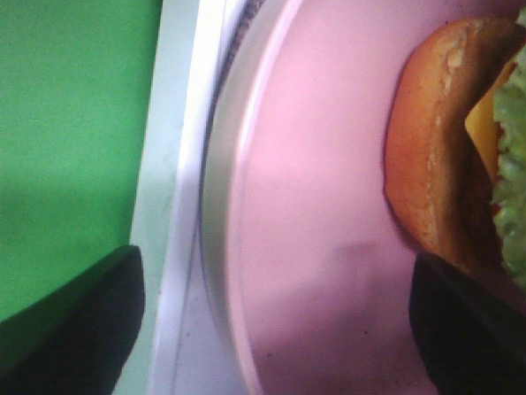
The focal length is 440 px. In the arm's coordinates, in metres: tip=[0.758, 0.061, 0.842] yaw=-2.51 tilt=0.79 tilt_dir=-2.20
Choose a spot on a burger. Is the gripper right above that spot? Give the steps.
Burger: pixel (482, 147)
Where the gripper would land: (254, 268)
Error right in the image ~ 0.049 m
Error up in the image ~ 0.036 m
Image right, in the arm's axes = (cos(yaw), sin(yaw)) = (cos(-2.51), sin(-2.51)) = (-0.807, -0.590)
Image up, in the arm's axes = (-sin(yaw), cos(yaw)) = (0.590, -0.807)
Move = error right * image right + error up * image up = 0.049 * (-0.807, -0.590) + 0.036 * (0.590, -0.807) = (-0.018, -0.058) m
Goal = tip + move = (0.758, 0.061) + (-0.018, -0.058) = (0.740, 0.003) m
Length of the move = sqrt((-0.018)**2 + (-0.058)**2) = 0.061 m
Lined up (within 0.02 m)? 0.061 >= 0.02, so no
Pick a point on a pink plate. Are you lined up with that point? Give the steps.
Pink plate: pixel (309, 219)
Where the gripper would land: (254, 268)
Error right in the image ~ 0.023 m
Error up in the image ~ 0.011 m
Image right, in the arm's axes = (cos(yaw), sin(yaw)) = (cos(-2.51), sin(-2.51)) = (-0.807, -0.590)
Image up, in the arm's axes = (-sin(yaw), cos(yaw)) = (0.590, -0.807)
Move = error right * image right + error up * image up = 0.023 * (-0.807, -0.590) + 0.011 * (0.590, -0.807) = (-0.012, -0.022) m
Goal = tip + move = (0.758, 0.061) + (-0.012, -0.022) = (0.746, 0.039) m
Length of the move = sqrt((-0.012)**2 + (-0.022)**2) = 0.025 m
Lined up (within 0.02 m)? 0.025 >= 0.02, so no
